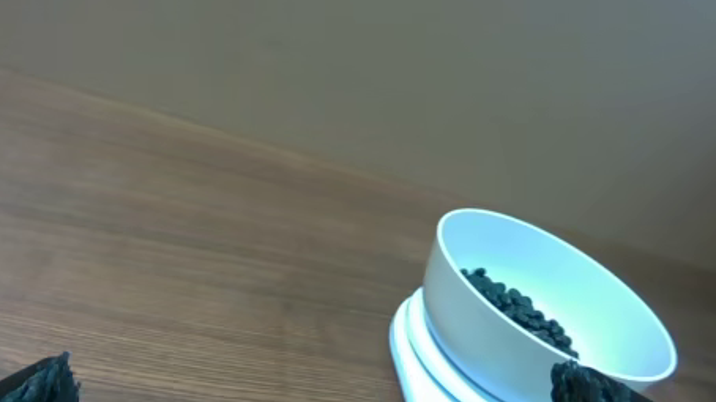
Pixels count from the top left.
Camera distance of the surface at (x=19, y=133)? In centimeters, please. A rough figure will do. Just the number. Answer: 43
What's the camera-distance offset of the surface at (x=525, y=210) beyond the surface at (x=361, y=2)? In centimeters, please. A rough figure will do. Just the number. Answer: 18
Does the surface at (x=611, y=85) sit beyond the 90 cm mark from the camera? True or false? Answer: false
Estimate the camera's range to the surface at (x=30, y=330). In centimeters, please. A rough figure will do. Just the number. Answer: 28
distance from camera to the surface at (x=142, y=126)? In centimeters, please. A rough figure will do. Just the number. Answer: 53
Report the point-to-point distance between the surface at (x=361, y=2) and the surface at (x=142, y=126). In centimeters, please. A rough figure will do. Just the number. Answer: 27
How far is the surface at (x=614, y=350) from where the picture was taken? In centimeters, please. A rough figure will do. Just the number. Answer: 38
